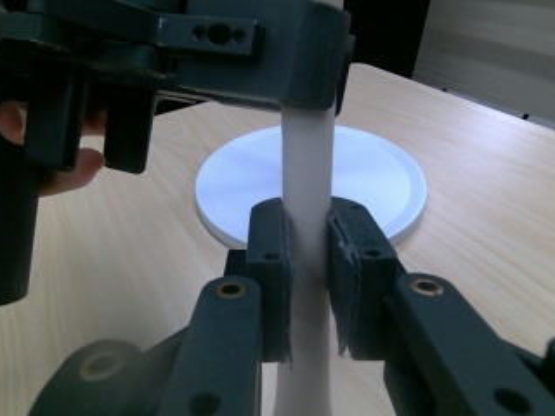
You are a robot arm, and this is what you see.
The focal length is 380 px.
Input: How far into the scene is the handle near (307,163), counting from the camera, in centimeters? Format: JSON
Output: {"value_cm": 9}
Input: If you measured straight from the surface at (120,115) to the handle near (307,163) with a ruler, what would you get, in centimeters? Format: JSON
Output: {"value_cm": 11}
Input: Please report the distance between the lens and the surface at (457,130). Use centimeters. Format: JSON
Output: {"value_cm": 43}
Input: Looking at this photo, what's the depth of the surface at (325,267), in centimeters? Format: JSON
Output: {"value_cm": 10}
